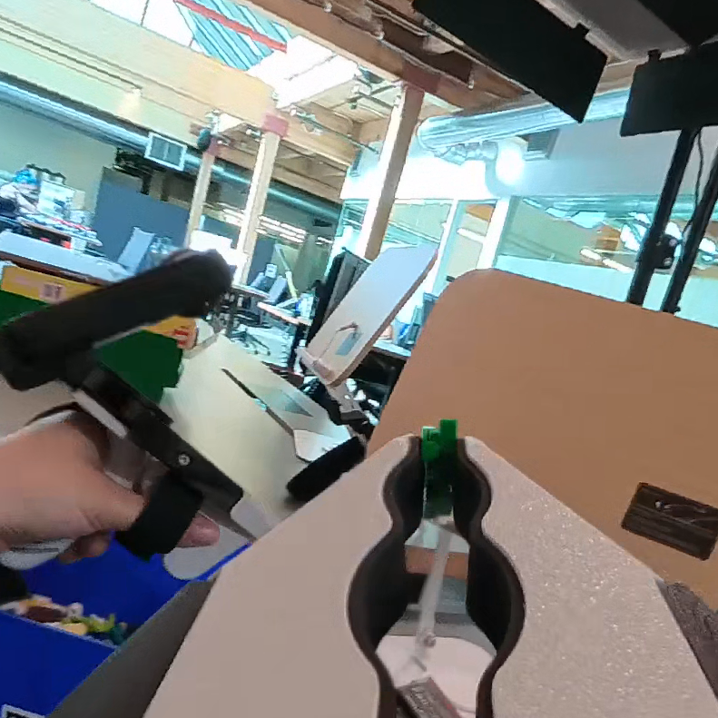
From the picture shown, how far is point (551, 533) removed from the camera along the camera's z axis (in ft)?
0.33

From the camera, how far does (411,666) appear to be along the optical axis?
0.64 m

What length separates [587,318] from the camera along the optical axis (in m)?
0.62

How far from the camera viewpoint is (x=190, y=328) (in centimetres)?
116.6

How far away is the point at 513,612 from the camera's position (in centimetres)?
8.6

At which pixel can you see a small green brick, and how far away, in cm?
(437, 449), 13.3 cm

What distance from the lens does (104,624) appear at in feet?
1.88
